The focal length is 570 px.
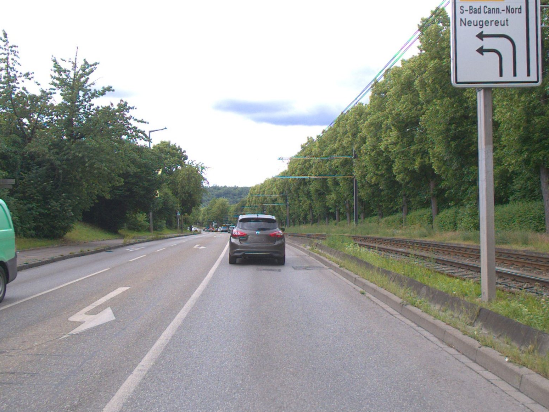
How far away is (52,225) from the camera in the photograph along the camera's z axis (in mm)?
30177

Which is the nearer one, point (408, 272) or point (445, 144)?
point (408, 272)

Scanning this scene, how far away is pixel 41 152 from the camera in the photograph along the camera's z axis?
2941 cm

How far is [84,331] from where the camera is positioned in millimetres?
7322

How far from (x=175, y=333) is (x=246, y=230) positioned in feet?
32.8

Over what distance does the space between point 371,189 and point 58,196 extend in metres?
34.5

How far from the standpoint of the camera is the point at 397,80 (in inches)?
1637

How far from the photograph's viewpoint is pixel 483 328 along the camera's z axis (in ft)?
21.8

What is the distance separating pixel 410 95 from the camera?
41.2 meters

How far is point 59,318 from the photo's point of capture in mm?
8218

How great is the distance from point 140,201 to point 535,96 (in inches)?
1210

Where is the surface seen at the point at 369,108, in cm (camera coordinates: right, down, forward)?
(866, -852, 5226)

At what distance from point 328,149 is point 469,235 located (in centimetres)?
4412

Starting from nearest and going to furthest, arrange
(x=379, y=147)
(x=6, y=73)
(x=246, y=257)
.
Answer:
(x=246, y=257) → (x=6, y=73) → (x=379, y=147)

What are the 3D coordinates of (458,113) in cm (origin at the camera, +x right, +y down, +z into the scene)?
(1046, -500, 3252)

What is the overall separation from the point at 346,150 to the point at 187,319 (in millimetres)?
58668

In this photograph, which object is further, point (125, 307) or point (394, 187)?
point (394, 187)

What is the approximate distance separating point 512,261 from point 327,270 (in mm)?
6389

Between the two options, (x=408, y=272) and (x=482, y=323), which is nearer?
(x=482, y=323)

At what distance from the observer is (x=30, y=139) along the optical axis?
36068 mm

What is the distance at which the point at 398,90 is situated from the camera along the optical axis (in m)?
41.3

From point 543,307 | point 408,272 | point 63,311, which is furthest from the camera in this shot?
point 408,272

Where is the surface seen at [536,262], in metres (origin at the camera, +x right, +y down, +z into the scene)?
(8.63, 1.77, 18.82)
